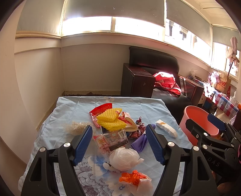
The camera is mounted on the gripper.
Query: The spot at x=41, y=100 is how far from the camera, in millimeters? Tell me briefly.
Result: The z-distance from the camera to the spot at x=41, y=100 is 779 mm.
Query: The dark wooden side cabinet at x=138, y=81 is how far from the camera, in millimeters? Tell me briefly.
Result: The z-distance from the camera to the dark wooden side cabinet at x=138, y=81 is 690 mm.
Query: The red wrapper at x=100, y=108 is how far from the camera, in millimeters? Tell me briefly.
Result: The z-distance from the camera to the red wrapper at x=100, y=108 is 344 mm.
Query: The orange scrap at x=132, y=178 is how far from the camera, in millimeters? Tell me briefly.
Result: The z-distance from the camera to the orange scrap at x=132, y=178 is 124 mm.
